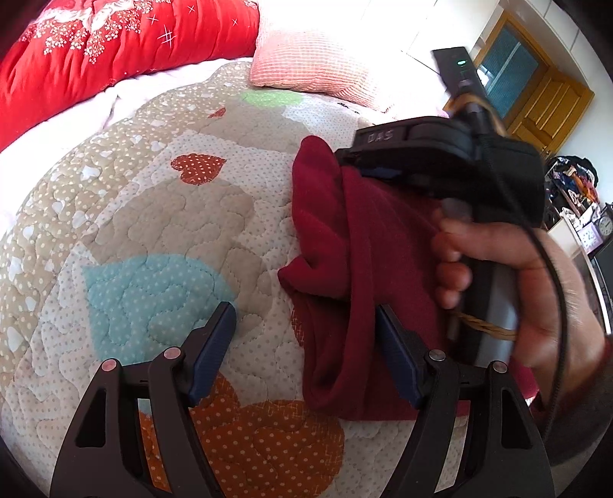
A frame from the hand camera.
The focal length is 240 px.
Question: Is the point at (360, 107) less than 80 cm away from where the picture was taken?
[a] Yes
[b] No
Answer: a

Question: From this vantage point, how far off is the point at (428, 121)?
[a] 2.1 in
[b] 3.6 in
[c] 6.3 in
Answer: b

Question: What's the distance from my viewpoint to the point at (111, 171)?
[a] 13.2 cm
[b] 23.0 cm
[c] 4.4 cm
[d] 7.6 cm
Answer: a

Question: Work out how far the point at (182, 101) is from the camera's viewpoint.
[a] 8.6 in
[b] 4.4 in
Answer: a

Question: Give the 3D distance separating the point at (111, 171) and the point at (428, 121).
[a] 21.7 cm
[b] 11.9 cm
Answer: a

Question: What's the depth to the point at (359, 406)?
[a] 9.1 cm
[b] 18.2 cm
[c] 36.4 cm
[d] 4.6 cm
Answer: a

